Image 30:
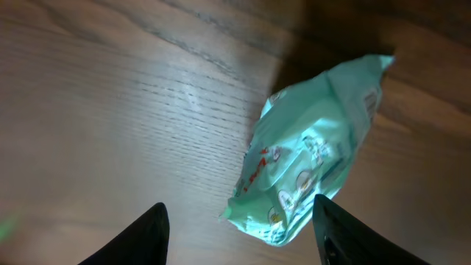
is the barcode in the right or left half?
right
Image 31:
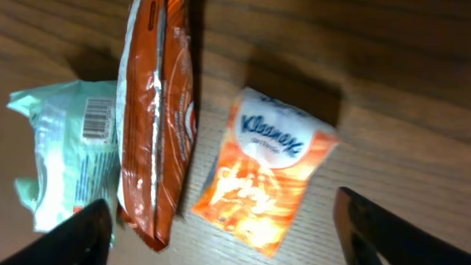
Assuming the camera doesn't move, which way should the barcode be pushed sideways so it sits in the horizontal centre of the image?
right
